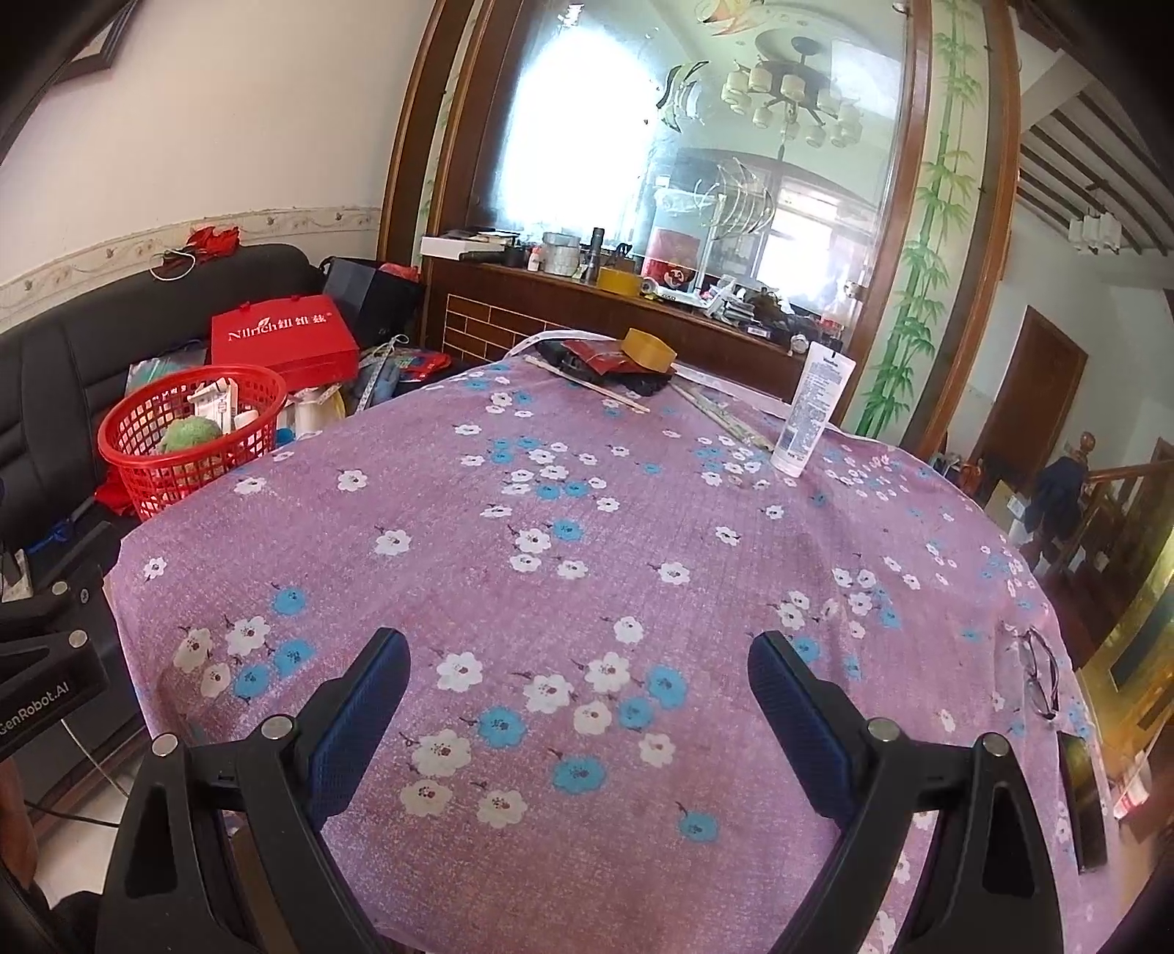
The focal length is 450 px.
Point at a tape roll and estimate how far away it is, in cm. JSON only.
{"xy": [650, 351], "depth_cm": 57.9}
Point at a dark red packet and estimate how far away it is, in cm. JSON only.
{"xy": [599, 360], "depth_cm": 55.7}
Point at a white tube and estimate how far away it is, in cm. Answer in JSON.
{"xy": [811, 410], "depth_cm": 46.4}
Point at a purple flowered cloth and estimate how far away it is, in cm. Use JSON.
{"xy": [587, 557], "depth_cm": 30.0}
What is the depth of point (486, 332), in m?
1.176
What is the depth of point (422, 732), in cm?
17.0
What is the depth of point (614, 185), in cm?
102.8
